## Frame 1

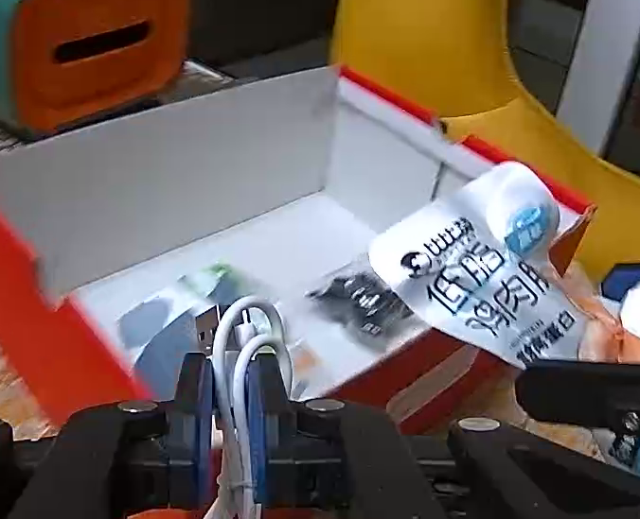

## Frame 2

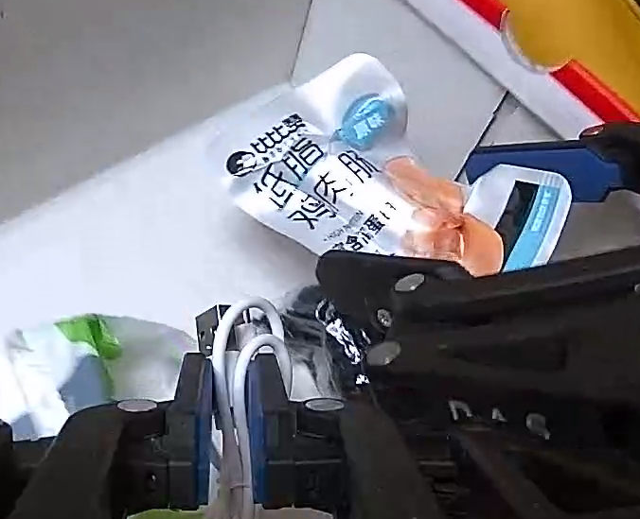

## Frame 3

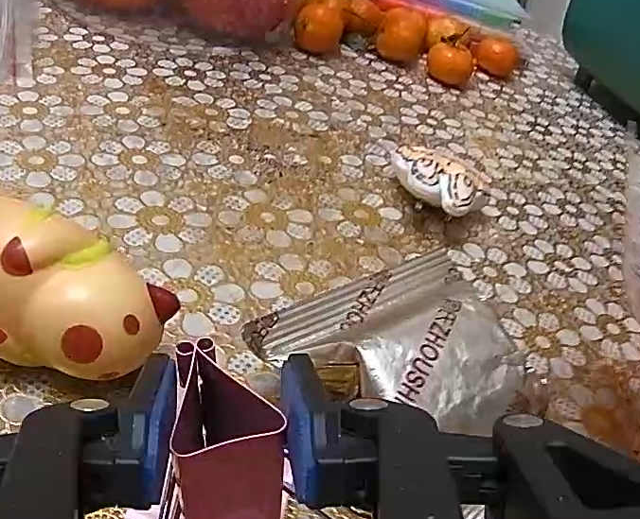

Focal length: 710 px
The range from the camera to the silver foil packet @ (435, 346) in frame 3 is 22 centimeters.
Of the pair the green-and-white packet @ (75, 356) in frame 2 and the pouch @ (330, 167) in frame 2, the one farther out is the pouch.
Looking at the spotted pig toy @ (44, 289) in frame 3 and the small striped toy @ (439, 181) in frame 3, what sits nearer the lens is the spotted pig toy.
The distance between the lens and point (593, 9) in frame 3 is 54 centimeters.
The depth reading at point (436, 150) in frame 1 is 45 centimeters.
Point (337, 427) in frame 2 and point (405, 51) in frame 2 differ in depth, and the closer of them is point (337, 427) in frame 2.
